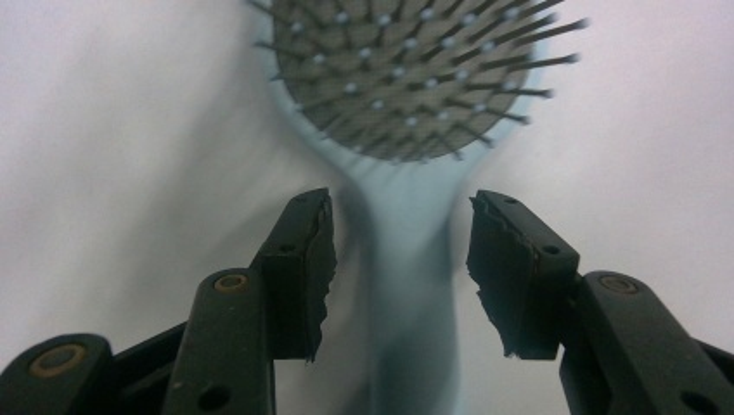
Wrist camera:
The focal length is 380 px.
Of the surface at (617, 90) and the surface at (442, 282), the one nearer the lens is the surface at (442, 282).
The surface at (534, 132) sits 11.3 centimetres from the camera.
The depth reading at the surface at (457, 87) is 7.6 centimetres.
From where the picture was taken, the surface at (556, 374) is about 12.5 centimetres away.
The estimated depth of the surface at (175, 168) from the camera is 11.1 centimetres.
